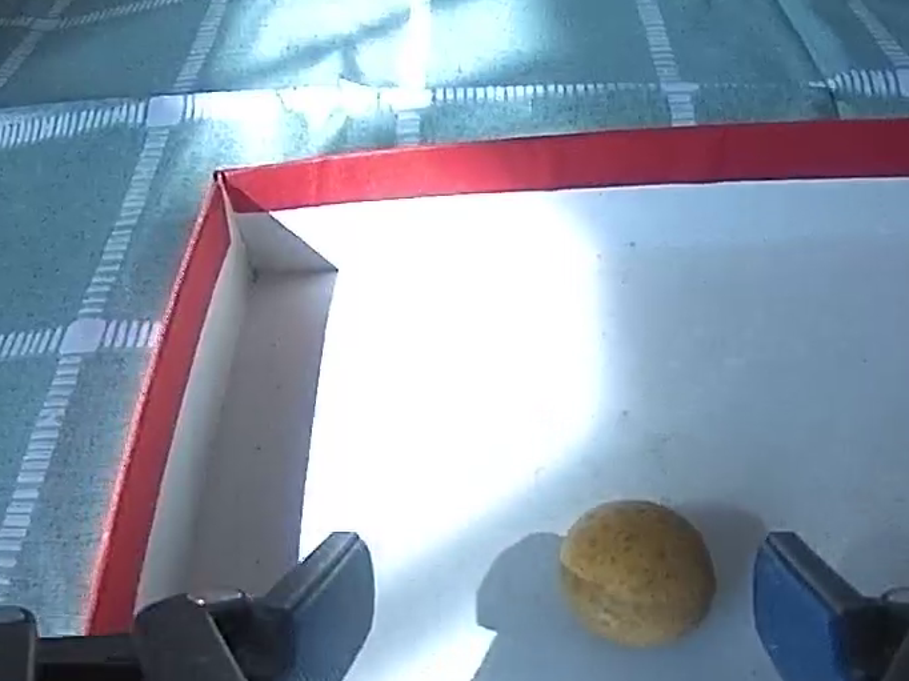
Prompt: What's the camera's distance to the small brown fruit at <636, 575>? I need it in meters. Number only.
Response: 0.171

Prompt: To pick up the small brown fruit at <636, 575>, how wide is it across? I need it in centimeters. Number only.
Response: 2.9

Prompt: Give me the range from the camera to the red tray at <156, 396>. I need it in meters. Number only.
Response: 0.197

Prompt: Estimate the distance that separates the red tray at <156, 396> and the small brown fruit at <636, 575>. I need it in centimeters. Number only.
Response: 10.6

